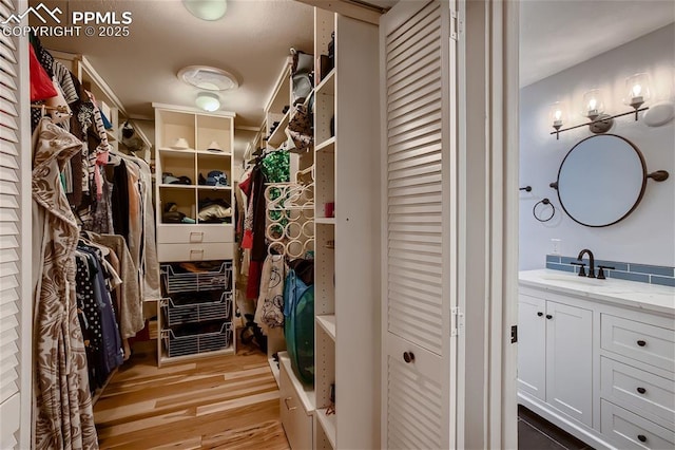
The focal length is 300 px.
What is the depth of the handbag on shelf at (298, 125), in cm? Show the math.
Edge pixels: (299, 103), (301, 152)
Actual span ≈ 26.4 cm
Span in pixels = √((301 − 299)² + (152 − 103)²) = 49 px
Depth = focal length × actual span / span in pixels = 300 × 26.4 / 49 = 161.6 cm
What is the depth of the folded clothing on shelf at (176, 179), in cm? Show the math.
Edge pixels: (161, 177), (191, 179)
Actual span ≈ 28.0 cm
Span in pixels = √((191 − 161)² + (179 − 177)²) = 30 px
Depth = focal length × actual span / span in pixels = 300 × 28.0 / 30 = 280.0 cm
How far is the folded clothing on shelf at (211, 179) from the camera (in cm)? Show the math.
Edge pixels: (198, 178), (228, 178)
Actual span ≈ 29.7 cm
Span in pixels = 228 − 198 = 30 px
Depth = focal length × actual span / span in pixels = 300 × 29.7 / 30 = 297.0 cm
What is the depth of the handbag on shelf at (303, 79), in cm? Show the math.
Edge pixels: (302, 51), (302, 101)
Actual span ≈ 29.9 cm
Span in pixels = 101 − 51 = 50 px
Depth = focal length × actual span / span in pixels = 300 × 29.9 / 50 = 179.4 cm
